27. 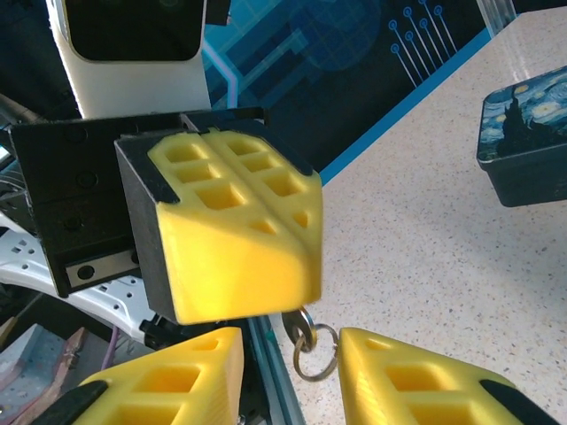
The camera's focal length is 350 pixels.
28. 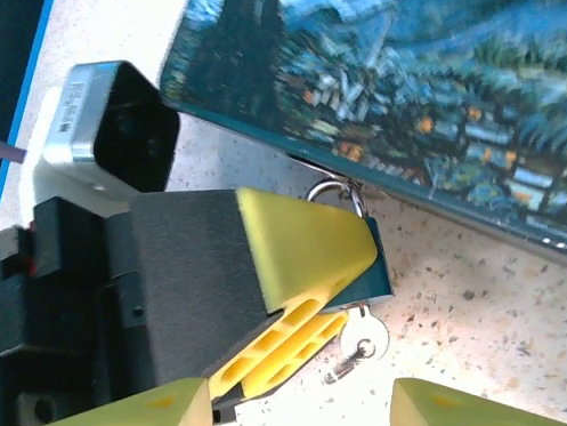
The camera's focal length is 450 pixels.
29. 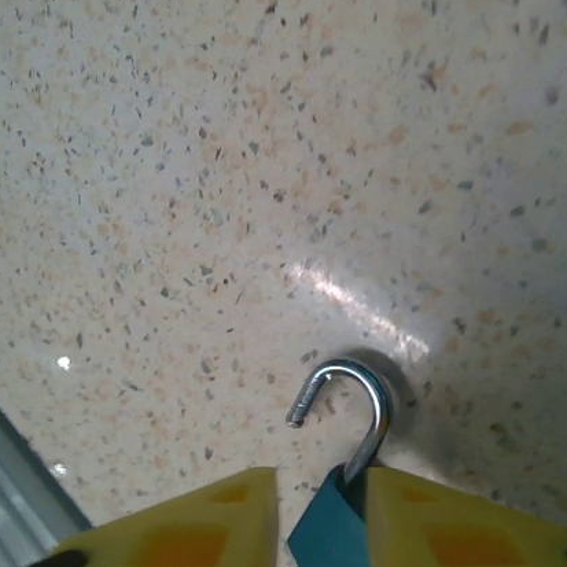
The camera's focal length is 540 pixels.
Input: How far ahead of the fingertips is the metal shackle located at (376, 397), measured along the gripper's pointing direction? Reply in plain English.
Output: Approx. 18 mm.
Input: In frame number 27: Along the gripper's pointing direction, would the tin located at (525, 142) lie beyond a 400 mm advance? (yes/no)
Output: No.
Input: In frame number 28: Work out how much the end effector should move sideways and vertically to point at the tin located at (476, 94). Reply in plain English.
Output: The offset is 35 mm to the right and 58 mm up.
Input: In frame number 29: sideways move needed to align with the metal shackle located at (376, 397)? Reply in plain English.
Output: Looks like 11 mm to the right.
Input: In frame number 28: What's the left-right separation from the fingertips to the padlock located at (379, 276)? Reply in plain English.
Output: 23 mm to the right, approximately.
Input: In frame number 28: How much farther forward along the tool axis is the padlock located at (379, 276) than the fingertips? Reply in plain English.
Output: Around 43 mm forward.
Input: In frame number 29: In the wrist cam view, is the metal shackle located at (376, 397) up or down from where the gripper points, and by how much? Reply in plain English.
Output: Approximately 7 mm up.
